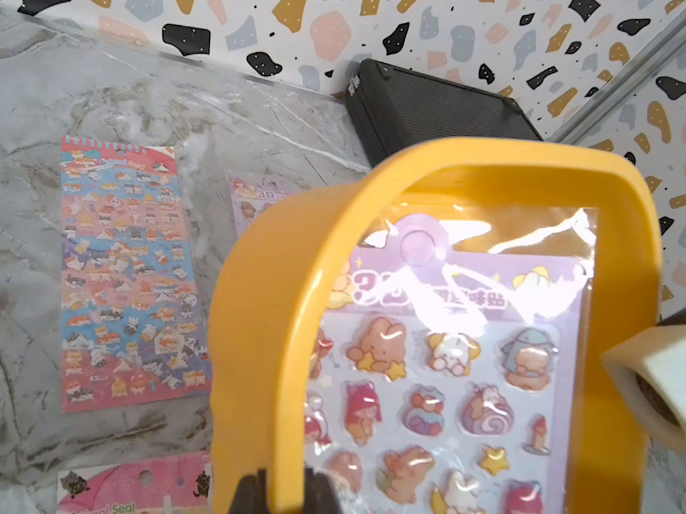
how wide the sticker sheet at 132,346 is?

About 3.6 in.

